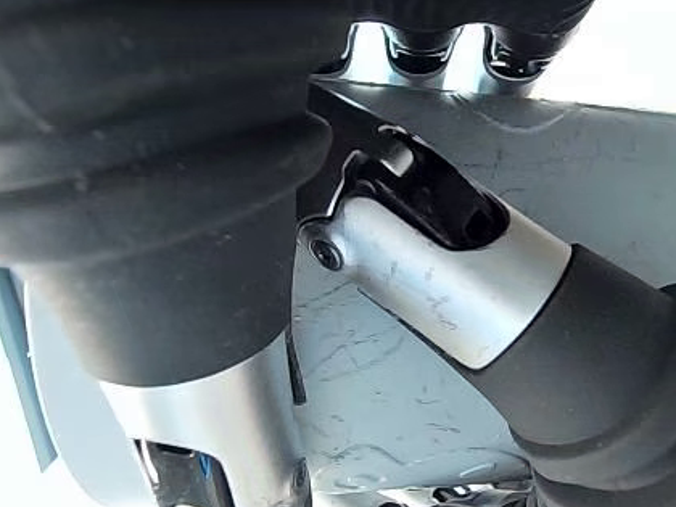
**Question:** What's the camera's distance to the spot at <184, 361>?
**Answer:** 2.4 inches

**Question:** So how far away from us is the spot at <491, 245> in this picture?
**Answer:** 2.8 inches

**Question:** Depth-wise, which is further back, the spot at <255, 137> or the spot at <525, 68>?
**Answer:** the spot at <525, 68>

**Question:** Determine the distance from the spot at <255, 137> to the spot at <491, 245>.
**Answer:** 1.5 inches

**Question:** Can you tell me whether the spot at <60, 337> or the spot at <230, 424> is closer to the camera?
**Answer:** the spot at <230, 424>

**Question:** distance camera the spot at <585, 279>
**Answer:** 2.8 inches

